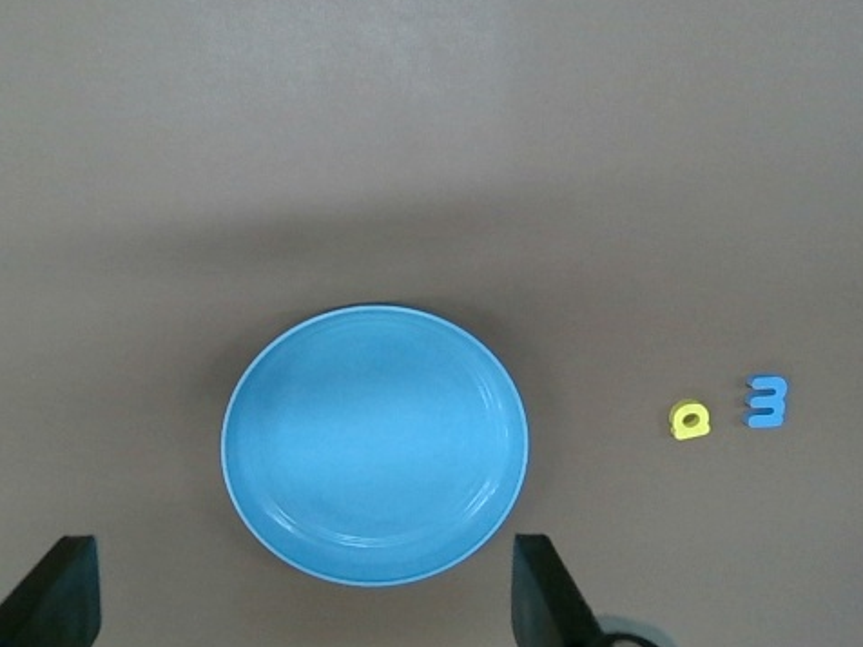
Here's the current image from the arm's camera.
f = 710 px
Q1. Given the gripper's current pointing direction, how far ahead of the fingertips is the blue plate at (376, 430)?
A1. Around 300 mm forward.

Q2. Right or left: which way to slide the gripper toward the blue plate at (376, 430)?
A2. Should be right.

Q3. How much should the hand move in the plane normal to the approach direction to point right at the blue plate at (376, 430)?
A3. You'd move 26 mm right and 61 mm down.

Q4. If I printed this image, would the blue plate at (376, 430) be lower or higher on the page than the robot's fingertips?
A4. In the image, the blue plate at (376, 430) appears higher than the robot's fingertips.

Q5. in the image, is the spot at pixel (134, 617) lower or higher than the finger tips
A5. In the image, the spot at pixel (134, 617) appears lower than the finger tips.

